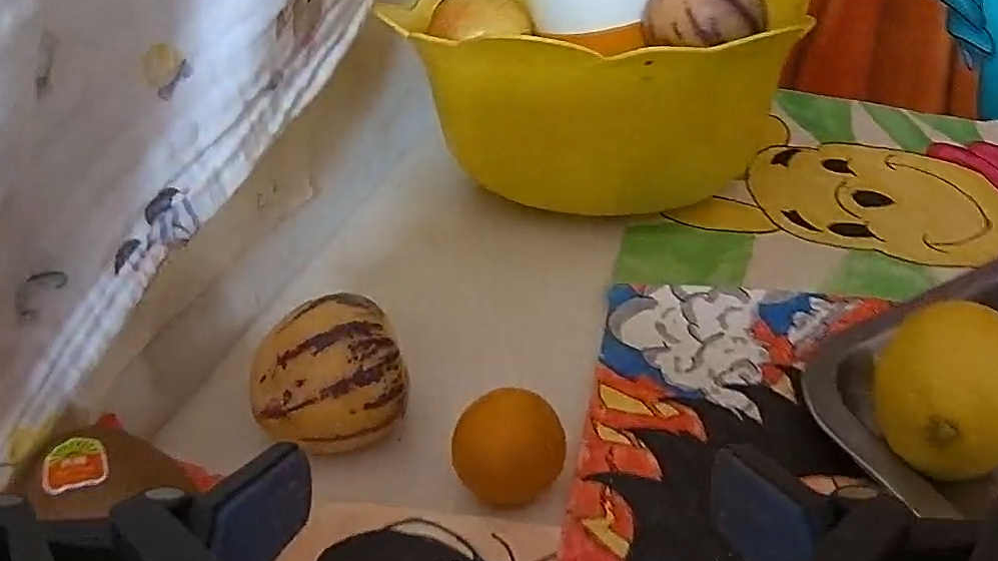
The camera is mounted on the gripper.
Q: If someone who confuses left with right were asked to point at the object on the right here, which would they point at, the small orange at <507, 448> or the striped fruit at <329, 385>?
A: the striped fruit
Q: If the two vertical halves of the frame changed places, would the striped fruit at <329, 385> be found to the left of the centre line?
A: no
